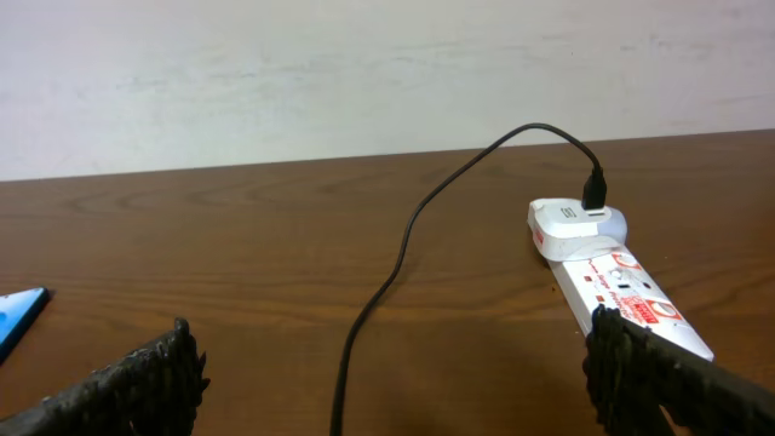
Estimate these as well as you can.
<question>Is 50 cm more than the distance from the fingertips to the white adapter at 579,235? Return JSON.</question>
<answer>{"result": true}</answer>
